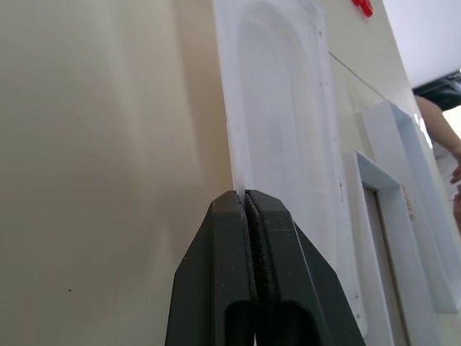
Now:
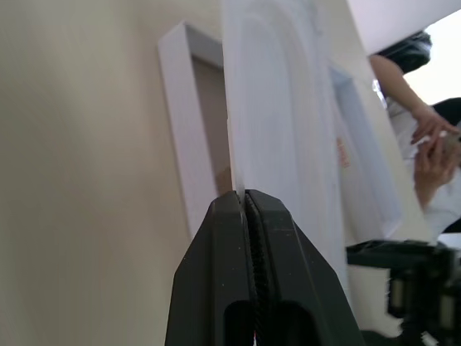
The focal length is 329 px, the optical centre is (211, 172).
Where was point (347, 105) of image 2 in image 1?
[408, 146]
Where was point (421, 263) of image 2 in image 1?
out of view
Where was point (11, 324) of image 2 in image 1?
out of view
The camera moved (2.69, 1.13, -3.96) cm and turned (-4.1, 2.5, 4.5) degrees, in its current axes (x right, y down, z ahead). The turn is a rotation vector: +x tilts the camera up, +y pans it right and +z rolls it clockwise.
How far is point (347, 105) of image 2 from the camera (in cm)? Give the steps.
In image 1: (408, 146)
Lens distortion: small
Without the rotation = (408, 146) rotated by (4.1, -2.5, -4.5) degrees = (387, 108)
Parallax in x = 387 − 347 = 40 px
Pixels from centre = 387 − 211 = 176 px
Depth = (focal length × move right − pixels from centre × move ahead) ÷ parallax = (329 × 2.69 − 176 × (-3.96)) ÷ 40 = (885.01 − (-696.96)) ÷ 40 = 1581.97 ÷ 40 = 39.5 cm
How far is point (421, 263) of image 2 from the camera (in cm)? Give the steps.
In image 1: out of view, so can't triangulate
Depth ≈ 20.1 cm
